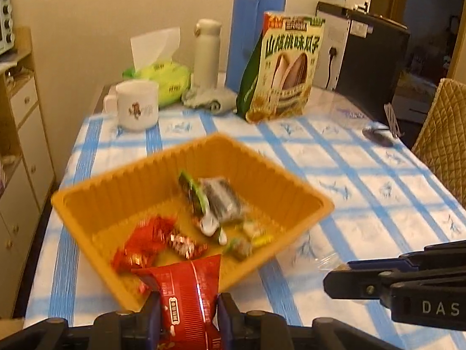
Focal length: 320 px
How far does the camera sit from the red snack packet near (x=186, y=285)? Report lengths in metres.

0.150

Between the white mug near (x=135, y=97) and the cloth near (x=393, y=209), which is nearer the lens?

cloth

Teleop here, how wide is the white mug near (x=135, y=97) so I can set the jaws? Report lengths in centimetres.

7.9

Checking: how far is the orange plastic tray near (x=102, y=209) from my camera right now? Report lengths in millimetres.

384

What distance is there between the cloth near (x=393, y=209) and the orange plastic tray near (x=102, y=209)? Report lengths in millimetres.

470

